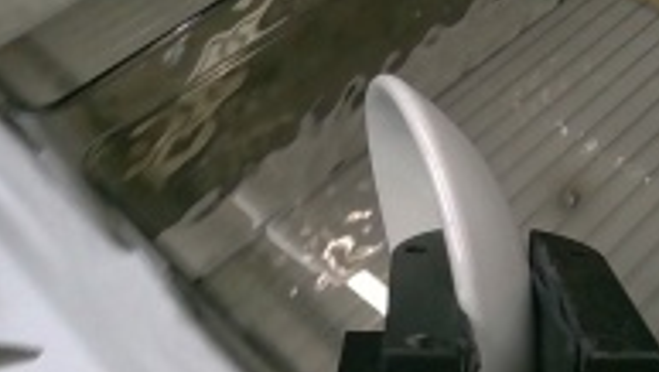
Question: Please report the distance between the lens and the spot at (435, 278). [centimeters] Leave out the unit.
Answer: 9.0

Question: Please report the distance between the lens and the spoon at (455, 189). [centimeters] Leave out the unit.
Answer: 9.9

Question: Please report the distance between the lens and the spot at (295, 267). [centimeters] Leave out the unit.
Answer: 26.6

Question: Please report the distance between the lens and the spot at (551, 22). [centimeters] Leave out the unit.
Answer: 33.0

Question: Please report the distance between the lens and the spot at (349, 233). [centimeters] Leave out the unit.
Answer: 27.1

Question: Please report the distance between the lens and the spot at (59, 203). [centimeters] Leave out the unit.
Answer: 30.3

